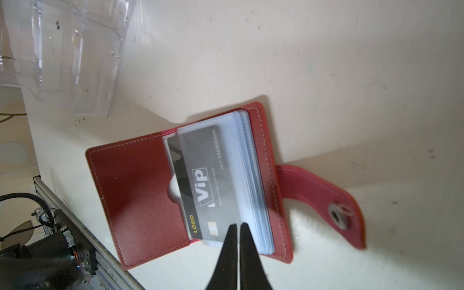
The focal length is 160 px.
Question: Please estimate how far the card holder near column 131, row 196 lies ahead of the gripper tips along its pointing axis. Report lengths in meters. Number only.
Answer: 0.047

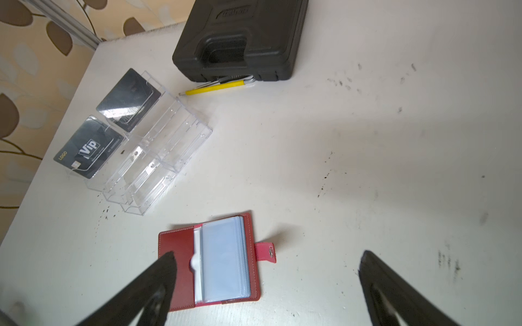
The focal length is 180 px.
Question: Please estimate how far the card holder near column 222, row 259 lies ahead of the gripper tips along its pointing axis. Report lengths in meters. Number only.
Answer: 0.112

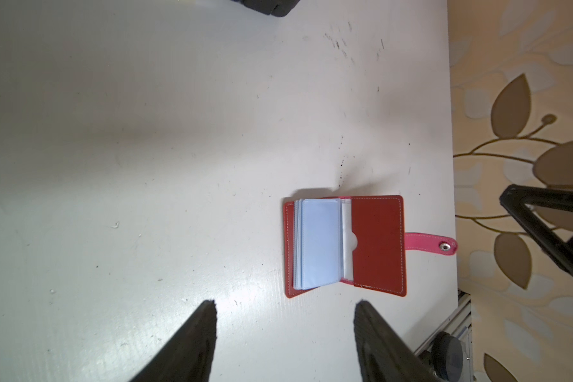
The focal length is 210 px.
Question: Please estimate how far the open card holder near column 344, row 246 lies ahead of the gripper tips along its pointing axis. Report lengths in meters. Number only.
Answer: 0.148

